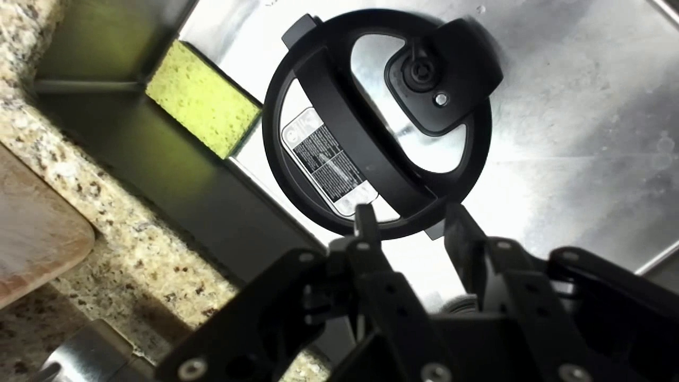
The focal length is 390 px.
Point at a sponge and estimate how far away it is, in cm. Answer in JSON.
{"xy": [204, 101], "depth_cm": 41.9}
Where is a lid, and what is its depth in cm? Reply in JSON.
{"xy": [360, 135], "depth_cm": 30.9}
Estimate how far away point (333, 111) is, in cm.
31.2
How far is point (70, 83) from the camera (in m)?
0.358
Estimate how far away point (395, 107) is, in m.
0.348
